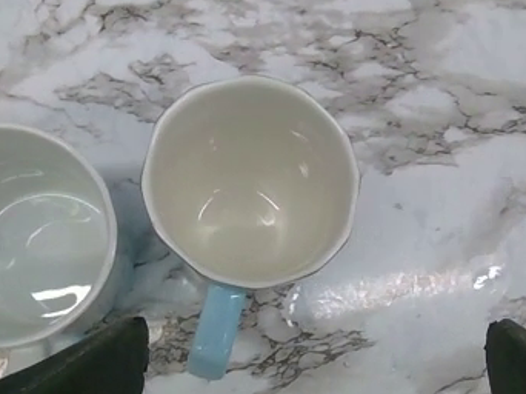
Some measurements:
(1) After a vertical cut through the gripper's center, which piece, left or right, should I keep to get rid of the light blue handle?
Solution: Right.
(2) Cutting away the image from the top down, is the light blue handle gone before the mug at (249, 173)?
Solution: No.
